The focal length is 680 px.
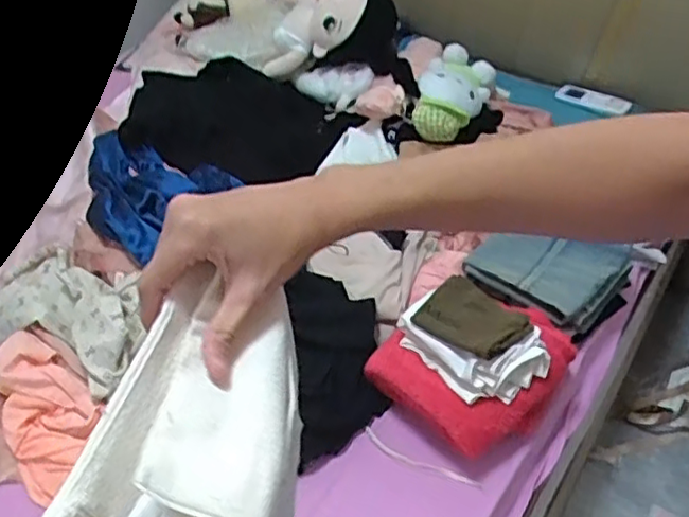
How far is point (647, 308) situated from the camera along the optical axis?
3.908ft

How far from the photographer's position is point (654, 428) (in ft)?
4.969

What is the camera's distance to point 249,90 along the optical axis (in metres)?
1.504

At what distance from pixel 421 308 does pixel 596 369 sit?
1.226 feet

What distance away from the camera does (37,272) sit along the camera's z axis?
1.226m

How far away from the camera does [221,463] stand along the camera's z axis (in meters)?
0.343

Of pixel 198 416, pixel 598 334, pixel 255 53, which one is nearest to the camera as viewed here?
pixel 198 416

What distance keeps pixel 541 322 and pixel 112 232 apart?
724mm

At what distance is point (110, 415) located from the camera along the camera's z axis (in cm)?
35.0

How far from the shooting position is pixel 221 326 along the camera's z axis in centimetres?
38.3

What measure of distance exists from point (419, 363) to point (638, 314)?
1.501 ft

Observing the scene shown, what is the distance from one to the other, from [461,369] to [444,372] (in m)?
0.034

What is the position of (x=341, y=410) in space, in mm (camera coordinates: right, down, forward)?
(-4, 231, 1029)

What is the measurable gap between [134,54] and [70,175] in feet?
1.937

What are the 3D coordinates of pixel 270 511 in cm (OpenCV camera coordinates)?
(-3.7, 12.8, 34.3)

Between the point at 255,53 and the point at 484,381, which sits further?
the point at 255,53

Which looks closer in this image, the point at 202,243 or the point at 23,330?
the point at 202,243

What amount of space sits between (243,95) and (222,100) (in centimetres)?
5.0

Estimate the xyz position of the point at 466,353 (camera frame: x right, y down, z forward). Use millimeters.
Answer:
(171, 133, 947)

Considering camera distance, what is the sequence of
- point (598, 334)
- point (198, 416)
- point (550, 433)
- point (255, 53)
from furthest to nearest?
1. point (255, 53)
2. point (598, 334)
3. point (550, 433)
4. point (198, 416)

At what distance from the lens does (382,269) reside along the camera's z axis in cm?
113.9

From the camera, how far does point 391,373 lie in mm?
1008

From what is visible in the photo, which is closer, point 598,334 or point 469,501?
point 469,501
